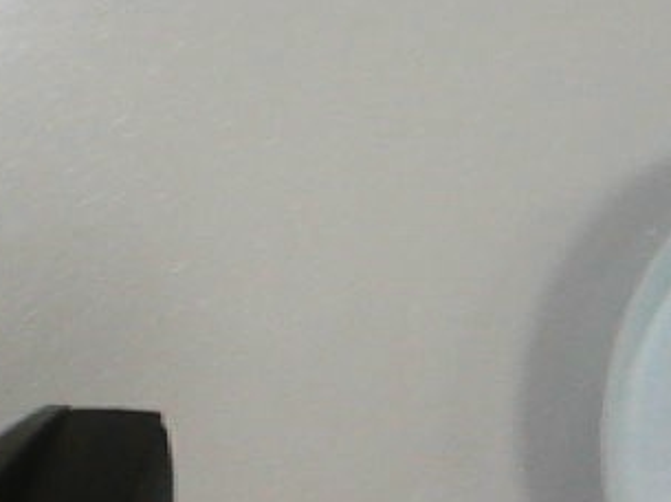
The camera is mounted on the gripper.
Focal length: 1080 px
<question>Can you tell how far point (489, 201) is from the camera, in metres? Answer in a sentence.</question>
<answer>Point (489, 201) is at a depth of 0.295 metres.</answer>
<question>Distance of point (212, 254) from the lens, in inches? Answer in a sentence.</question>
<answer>From the lens, point (212, 254) is about 11.3 inches away.</answer>
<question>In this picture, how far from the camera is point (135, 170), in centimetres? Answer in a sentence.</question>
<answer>The camera is separated from point (135, 170) by 29.1 centimetres.</answer>
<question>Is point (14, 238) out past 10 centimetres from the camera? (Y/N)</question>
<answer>Y.</answer>
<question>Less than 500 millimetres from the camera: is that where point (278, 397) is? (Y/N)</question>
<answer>Y.</answer>
